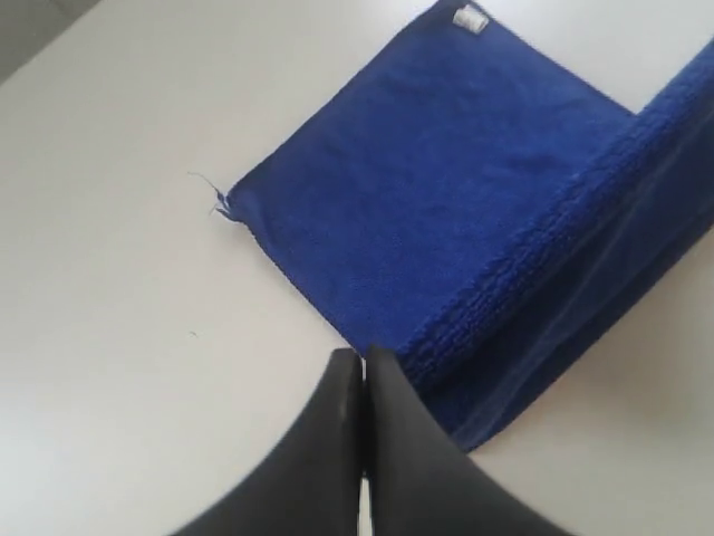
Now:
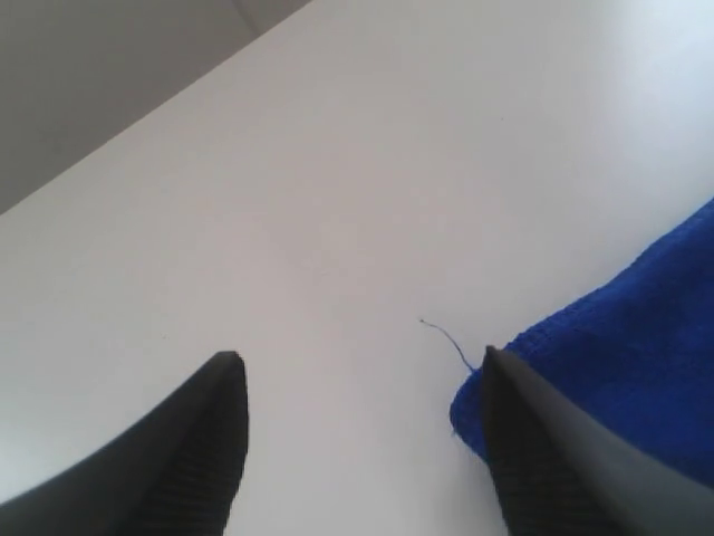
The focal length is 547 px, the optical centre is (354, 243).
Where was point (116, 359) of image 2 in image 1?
[47, 235]
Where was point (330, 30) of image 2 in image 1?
[142, 28]
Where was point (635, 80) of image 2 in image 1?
[305, 62]
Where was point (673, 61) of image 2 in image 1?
[322, 52]
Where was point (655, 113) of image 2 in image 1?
[312, 79]
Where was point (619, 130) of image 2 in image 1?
[297, 89]
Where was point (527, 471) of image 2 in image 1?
on the gripper
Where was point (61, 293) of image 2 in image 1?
out of view
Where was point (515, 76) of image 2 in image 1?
[251, 60]
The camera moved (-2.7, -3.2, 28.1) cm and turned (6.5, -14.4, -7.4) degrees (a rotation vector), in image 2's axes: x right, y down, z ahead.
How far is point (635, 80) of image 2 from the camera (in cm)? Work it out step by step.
In image 1: (305, 62)
Lens distortion: small
With the camera's turn undone = (305, 62) rotated by (-6.5, 14.4, 7.4) degrees = (462, 131)
Shift in x = 462 - 635 = -173 px
Pixels from centre = 462 - 354 = 108 px
Depth = (focal length * move right - pixels from centre * move ahead) / shift = (547 * (-2.7) - 108 * 28.1) / (-173) = (-1476.9 - 3034.8) / (-173) = -4511.7 / (-173) = 26.1 cm
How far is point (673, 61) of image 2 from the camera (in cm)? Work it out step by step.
In image 1: (322, 52)
Lens distortion: small
With the camera's turn undone = (322, 52) rotated by (-6.5, 14.4, 7.4) degrees = (480, 122)
Shift in x = 480 - 673 = -193 px
Pixels from centre = 480 - 354 = 126 px
Depth = (focal length * move right - pixels from centre * move ahead) / shift = (547 * (-2.7) - 126 * 28.1) / (-193) = (-1476.9 - 3540.6) / (-193) = -5017.5 / (-193) = 26.0 cm
